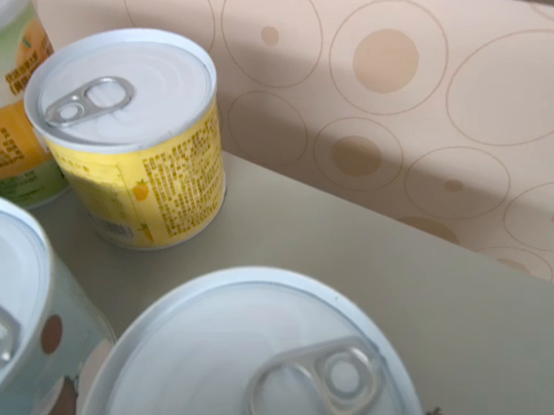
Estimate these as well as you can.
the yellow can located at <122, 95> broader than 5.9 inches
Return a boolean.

false

